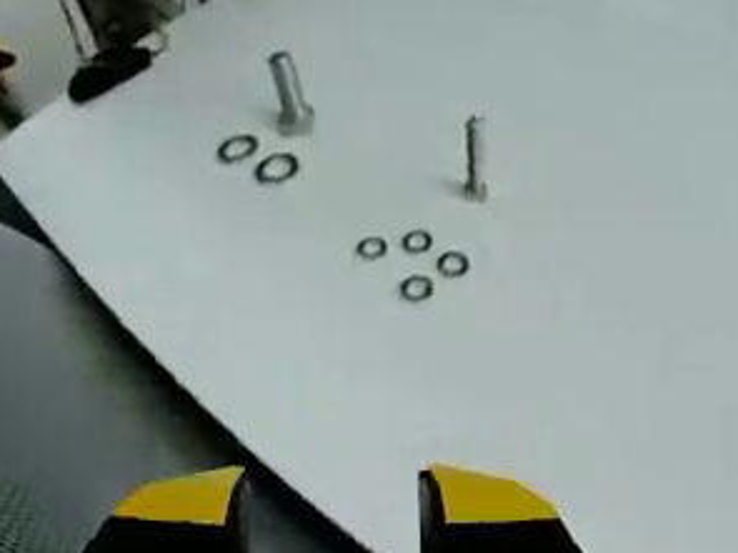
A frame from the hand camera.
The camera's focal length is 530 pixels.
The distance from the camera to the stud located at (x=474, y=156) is 321 millimeters.
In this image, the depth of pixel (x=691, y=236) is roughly 302 millimeters.
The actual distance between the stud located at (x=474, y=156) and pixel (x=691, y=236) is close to 157 millimeters.
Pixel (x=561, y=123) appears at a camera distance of 387 millimeters.
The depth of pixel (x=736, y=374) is 241 millimeters.
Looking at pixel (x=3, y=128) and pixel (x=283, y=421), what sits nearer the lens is pixel (x=283, y=421).
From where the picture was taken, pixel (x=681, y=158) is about 346 millimeters away.
